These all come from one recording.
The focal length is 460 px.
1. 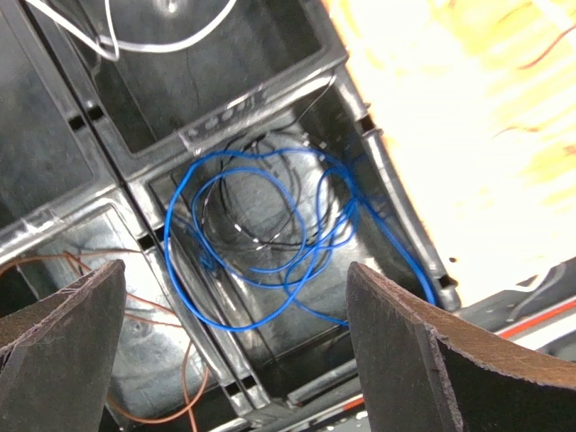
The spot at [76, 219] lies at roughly 21.3 cm from the camera.
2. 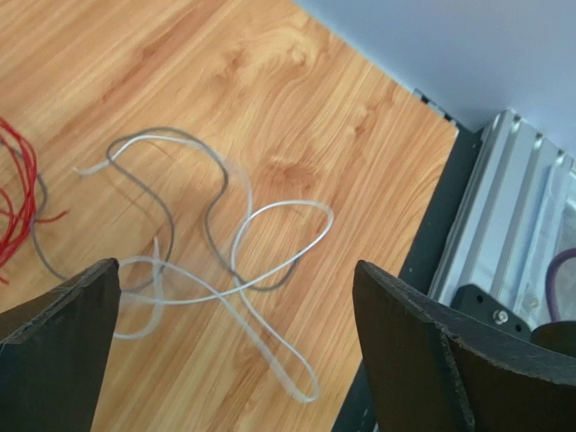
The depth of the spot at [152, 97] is 33.1 cm.
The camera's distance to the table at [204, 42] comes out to 36.9 cm.
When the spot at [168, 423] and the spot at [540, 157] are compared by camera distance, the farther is the spot at [540, 157].
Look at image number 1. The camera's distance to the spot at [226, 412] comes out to 28.7 cm.
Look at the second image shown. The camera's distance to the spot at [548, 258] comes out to 44.3 cm.
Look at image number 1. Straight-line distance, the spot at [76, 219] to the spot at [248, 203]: 11.7 cm.
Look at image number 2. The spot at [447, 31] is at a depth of 46.3 cm.
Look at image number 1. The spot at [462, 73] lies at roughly 30.6 cm from the camera.
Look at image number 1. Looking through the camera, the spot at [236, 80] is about 28.5 cm away.
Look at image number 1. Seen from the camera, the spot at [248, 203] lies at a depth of 30.1 cm.
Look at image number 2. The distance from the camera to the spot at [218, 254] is 31.1 cm.
